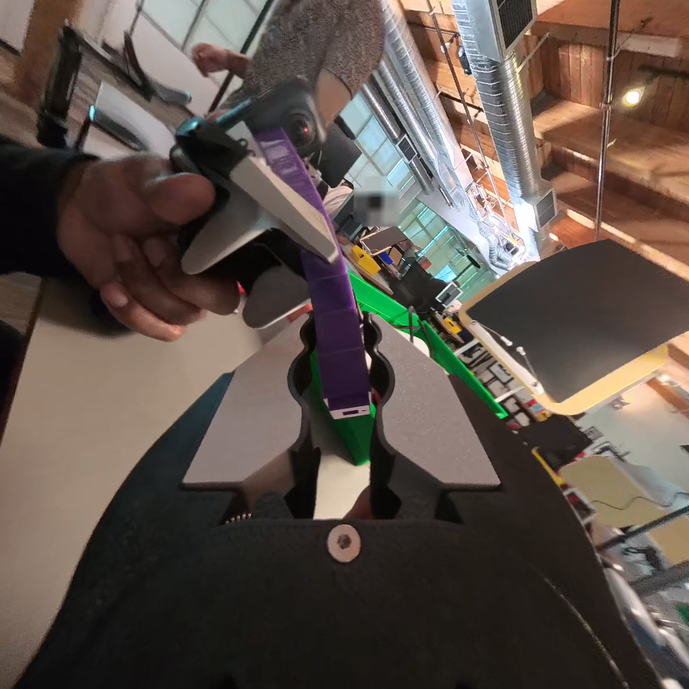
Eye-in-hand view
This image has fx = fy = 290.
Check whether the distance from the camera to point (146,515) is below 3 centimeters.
no

